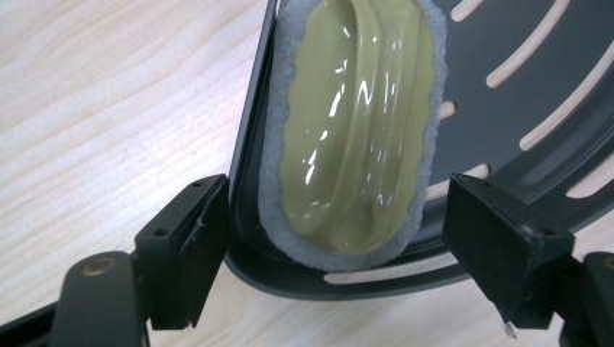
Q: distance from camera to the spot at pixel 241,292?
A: Approximately 0.170 metres.
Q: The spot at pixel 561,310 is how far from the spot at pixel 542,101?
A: Estimated: 0.147 metres.
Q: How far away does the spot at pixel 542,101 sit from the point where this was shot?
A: Roughly 0.173 metres.
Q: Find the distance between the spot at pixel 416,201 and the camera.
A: It's about 0.144 metres away.
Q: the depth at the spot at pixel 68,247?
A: Estimated at 0.161 metres.
